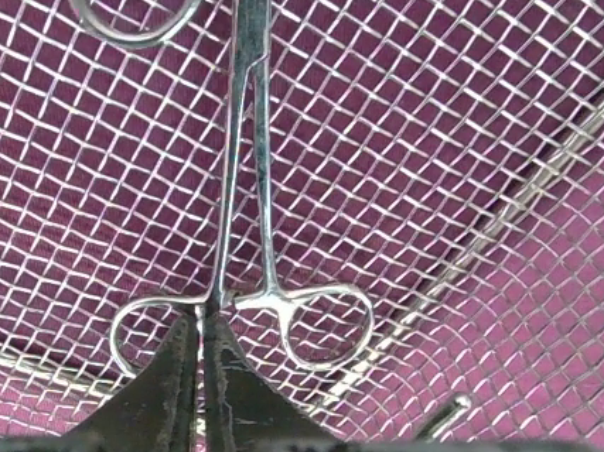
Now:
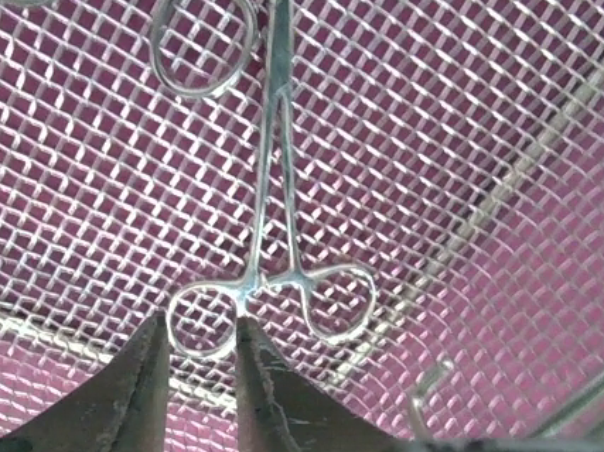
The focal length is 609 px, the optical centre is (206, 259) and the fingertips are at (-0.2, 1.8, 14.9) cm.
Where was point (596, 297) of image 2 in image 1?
out of view
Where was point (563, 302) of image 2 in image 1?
out of view
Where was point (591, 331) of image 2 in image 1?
out of view
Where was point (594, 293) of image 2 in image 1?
out of view
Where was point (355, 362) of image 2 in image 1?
[352, 382]
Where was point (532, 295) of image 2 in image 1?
[579, 316]
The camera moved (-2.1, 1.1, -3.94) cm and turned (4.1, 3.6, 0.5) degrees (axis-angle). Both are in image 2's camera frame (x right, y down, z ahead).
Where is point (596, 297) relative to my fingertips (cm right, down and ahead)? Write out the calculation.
In image 1: out of view, so can't triangulate
Depth ≈ 15.6 cm
Right of the camera = (x − centre x) × depth ÷ focal length = (596 − 206) × 15.6 ÷ 609 = 10.0 cm
Down from the camera = (y − centre y) × depth ÷ focal length = (297 − 259) × 15.6 ÷ 609 = 1.0 cm
Offset = (right, down, depth) − fingertips = (10.0, 1.0, 15.6) − (-0.2, 1.8, 14.9) = (10.2, -0.8, 0.7) cm
Is that point where the fingertips would close? no
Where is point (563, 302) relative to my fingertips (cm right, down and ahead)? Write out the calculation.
In image 1: out of view, so can't triangulate
Depth ≈ 16.4 cm
Right of the camera = (x − centre x) × depth ÷ focal length = (563 − 206) × 16.4 ÷ 609 = 9.6 cm
Down from the camera = (y − centre y) × depth ÷ focal length = (302 − 259) × 16.4 ÷ 609 = 1.2 cm
Offset = (right, down, depth) − fingertips = (9.6, 1.2, 16.4) − (-0.2, 1.8, 14.9) = (9.8, -0.6, 1.5) cm
Is that point where the fingertips would close? no
